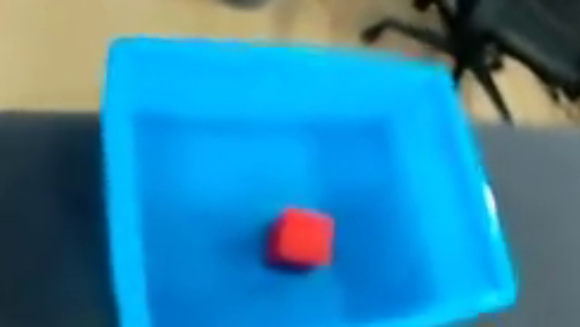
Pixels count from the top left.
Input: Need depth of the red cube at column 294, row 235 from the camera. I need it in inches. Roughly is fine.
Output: 11 inches from the camera.
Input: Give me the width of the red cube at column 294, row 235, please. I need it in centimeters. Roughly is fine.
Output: Somewhere near 4 centimeters.
